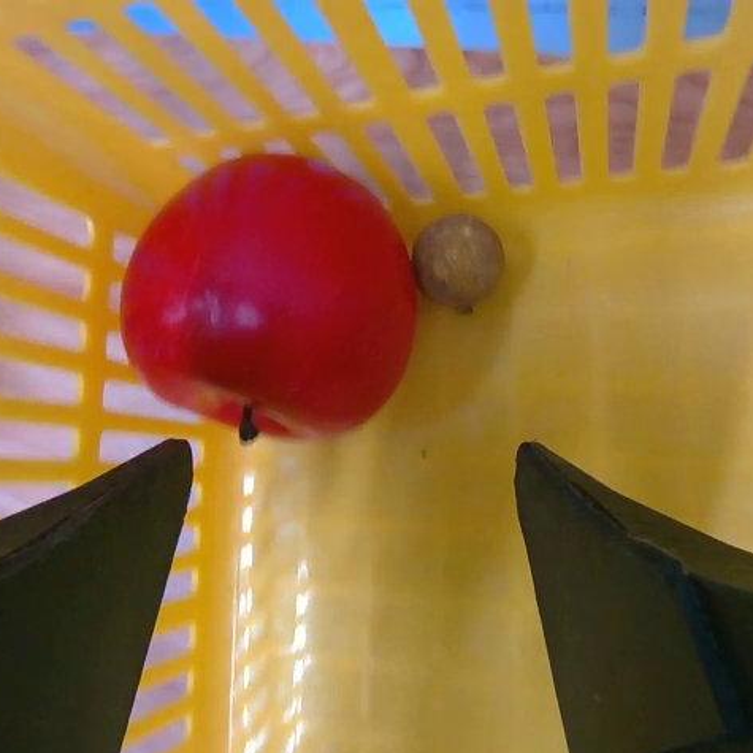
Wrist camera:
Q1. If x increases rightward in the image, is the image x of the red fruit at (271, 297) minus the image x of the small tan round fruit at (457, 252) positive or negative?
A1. negative

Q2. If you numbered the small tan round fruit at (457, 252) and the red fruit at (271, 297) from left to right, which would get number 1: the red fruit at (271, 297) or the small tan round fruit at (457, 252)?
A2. the red fruit

